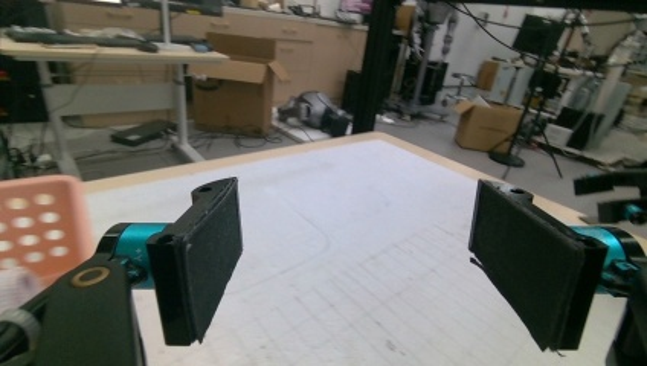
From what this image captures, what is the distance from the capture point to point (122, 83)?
70.07 inches

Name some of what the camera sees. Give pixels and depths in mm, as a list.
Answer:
- basket (35, 224): 246 mm

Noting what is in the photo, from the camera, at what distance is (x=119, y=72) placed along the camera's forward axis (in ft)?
5.779

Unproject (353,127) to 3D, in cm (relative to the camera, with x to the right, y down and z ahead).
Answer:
(13.9, -26.3, 156.6)

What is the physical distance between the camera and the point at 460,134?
8.953 feet

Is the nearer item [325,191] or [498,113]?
[325,191]

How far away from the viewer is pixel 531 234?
0.076 metres

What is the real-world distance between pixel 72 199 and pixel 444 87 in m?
4.728

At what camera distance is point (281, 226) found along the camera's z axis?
1.223 ft

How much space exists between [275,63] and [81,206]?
7.494 ft

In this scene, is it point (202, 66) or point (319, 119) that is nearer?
point (202, 66)

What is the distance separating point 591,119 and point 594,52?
2.575ft

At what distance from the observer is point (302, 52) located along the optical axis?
2856mm

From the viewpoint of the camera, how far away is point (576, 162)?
8.835 feet

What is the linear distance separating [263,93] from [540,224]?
2.314 metres

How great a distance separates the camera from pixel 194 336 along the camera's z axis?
7.0cm

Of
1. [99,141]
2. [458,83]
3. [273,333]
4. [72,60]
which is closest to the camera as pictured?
[273,333]

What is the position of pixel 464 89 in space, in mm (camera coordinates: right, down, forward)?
(1888, -1259, 4426)
